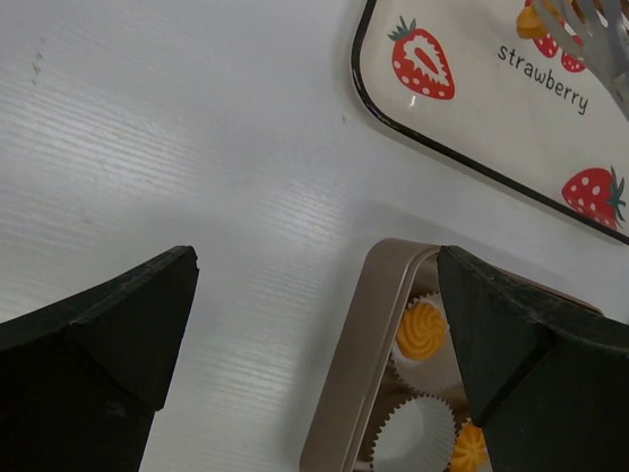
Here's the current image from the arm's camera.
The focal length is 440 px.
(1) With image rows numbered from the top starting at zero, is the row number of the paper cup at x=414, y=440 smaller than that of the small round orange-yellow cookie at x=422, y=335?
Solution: no
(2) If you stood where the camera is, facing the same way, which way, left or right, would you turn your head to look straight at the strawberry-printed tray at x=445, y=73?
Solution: right
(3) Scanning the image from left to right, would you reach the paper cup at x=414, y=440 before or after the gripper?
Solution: after
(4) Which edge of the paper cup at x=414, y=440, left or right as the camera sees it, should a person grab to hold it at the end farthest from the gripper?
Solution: right
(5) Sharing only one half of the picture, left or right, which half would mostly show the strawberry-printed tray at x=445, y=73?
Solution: right
